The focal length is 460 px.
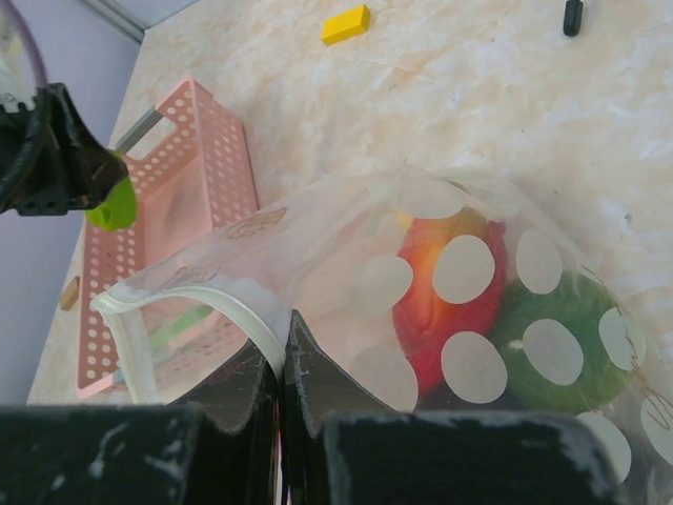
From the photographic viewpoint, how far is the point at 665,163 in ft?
0.92

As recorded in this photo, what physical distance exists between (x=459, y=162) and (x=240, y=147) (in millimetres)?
245

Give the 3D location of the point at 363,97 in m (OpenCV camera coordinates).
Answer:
(0.024, -0.147, 0.434)

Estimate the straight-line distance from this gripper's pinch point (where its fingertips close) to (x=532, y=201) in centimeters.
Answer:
22.7

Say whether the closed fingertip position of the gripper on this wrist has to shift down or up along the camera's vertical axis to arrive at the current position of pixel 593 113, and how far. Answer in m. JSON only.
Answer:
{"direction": "up", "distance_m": 0.112}

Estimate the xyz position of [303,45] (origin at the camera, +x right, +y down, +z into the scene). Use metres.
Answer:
(-0.038, -0.233, 0.512)

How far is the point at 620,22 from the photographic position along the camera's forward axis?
0.32 metres

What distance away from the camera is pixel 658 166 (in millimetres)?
281

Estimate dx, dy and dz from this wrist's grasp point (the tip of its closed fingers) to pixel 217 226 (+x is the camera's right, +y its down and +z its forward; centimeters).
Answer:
(-8.5, -4.3, 23.4)

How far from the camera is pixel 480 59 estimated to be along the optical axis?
0.37 metres

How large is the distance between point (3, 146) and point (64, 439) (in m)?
0.35

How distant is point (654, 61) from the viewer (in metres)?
0.30

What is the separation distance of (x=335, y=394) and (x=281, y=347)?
0.099 ft

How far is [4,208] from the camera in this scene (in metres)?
0.30

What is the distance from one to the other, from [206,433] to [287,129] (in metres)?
0.47

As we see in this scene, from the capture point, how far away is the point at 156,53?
743 millimetres

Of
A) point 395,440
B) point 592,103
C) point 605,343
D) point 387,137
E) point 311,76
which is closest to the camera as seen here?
point 395,440

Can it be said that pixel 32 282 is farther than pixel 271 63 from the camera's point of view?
Yes

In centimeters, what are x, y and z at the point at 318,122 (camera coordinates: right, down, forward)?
(-1.9, -13.1, 45.9)

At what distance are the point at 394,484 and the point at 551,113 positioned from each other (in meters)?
0.35

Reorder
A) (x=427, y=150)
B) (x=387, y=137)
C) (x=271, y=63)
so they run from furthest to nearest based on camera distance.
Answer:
(x=271, y=63) > (x=387, y=137) > (x=427, y=150)

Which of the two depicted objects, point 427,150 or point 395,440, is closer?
point 395,440

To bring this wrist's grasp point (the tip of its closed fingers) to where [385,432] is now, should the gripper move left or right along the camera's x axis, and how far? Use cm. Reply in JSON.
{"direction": "right", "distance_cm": 2.1}

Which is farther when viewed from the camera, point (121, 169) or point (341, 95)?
point (341, 95)

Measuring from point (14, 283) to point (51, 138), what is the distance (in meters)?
0.48

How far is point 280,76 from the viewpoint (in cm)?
52.0

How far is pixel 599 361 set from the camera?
231 mm
